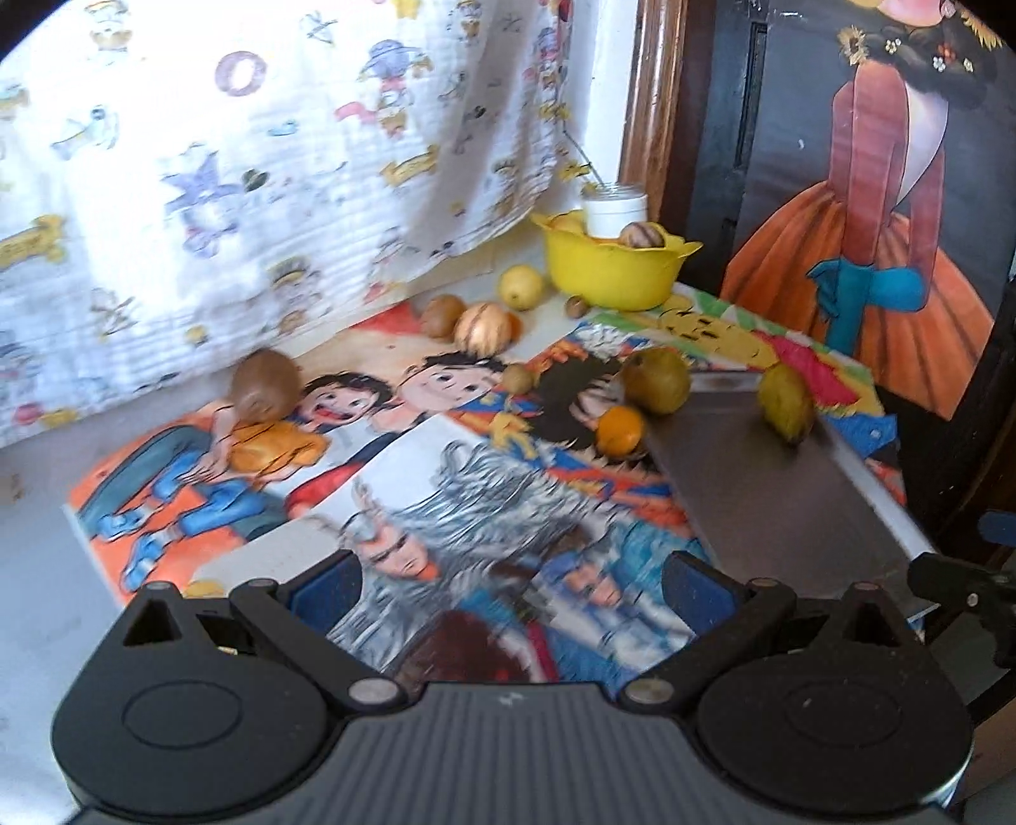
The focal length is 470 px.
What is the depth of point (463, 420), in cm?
33.6
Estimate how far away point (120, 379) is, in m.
0.216
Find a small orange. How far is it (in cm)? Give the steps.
Pixel: (622, 425)
Endpoints: (613, 459), (626, 406)
Span in the image = sqrt((626 - 613)^2 + (459 - 406)^2) = 55 px
True span ≈ 3.9 cm
Depth = focal length * true span / span in the image = 470 * 3.9 / 55 = 33.3 cm
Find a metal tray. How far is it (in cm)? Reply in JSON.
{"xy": [806, 516], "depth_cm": 28.9}
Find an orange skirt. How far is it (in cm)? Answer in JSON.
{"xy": [915, 374], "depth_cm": 68.0}
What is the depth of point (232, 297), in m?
0.254
